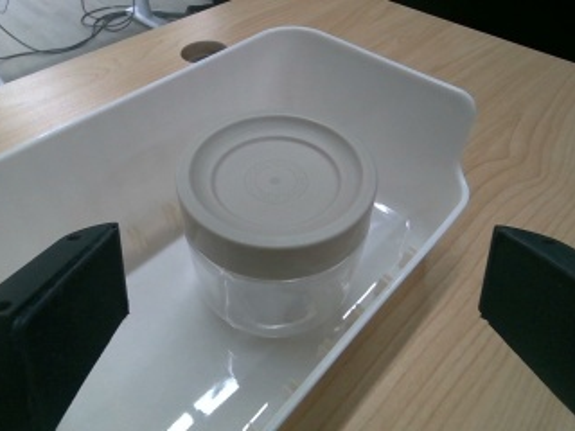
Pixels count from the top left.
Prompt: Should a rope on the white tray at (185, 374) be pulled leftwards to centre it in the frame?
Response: no

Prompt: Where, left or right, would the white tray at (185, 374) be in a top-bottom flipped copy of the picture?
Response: left

